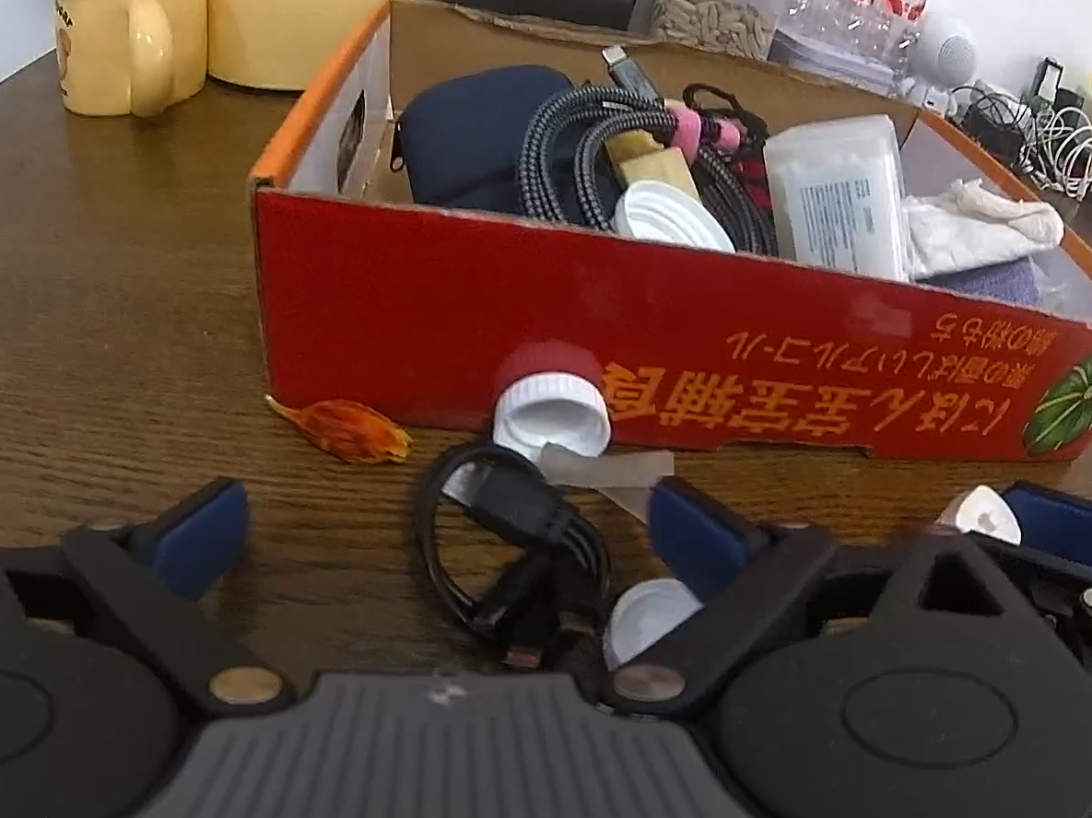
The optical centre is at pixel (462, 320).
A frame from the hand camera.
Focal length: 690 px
Using the camera axes x forward, y left, z up, what are the x, y, z coordinates of the orange wrapper in m?
Answer:
(0.175, 0.027, -0.030)
Estimate where the yellow mug is relative to the camera in 3D, returning x, y, z in m with axes x forward, y left, z up.
Answer:
(0.303, 0.164, 0.148)
